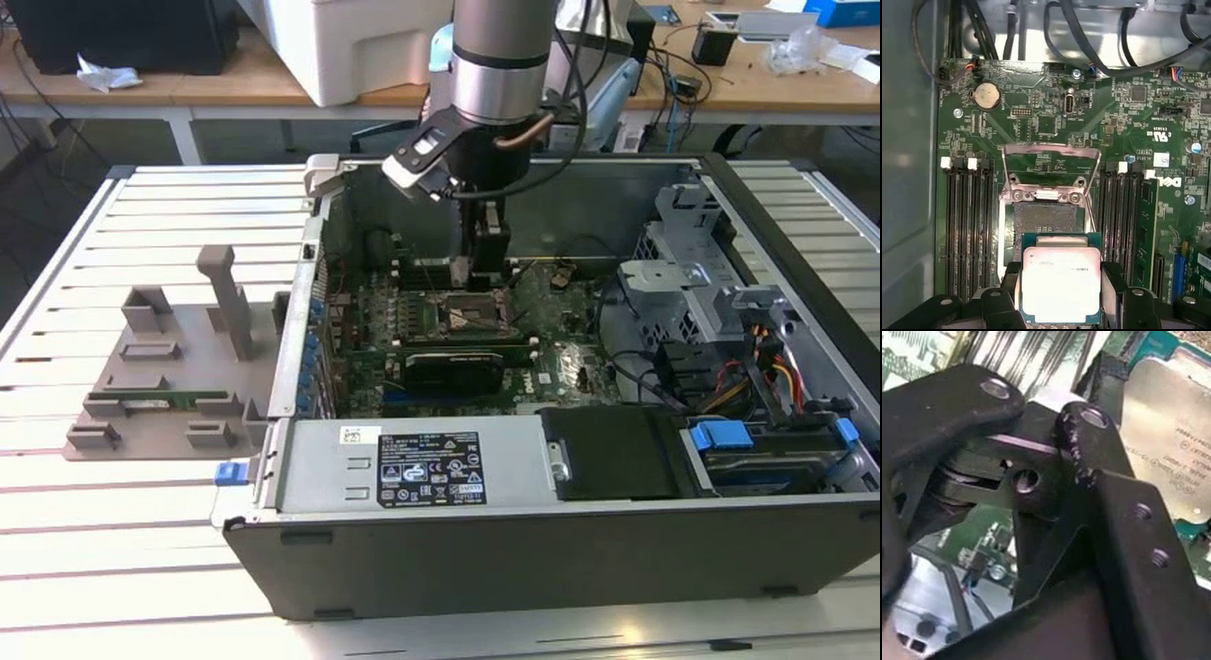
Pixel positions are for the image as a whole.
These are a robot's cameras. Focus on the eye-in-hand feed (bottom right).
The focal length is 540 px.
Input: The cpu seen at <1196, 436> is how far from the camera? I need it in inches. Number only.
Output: 5.5
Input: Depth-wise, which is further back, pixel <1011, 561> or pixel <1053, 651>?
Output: pixel <1011, 561>
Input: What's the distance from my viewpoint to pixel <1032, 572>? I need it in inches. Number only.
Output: 4.1
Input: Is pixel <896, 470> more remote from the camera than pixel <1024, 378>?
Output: No.
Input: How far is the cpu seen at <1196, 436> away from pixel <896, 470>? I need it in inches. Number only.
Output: 3.3
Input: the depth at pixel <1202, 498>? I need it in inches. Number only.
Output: 5.9
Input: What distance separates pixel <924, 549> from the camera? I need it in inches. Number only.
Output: 10.6
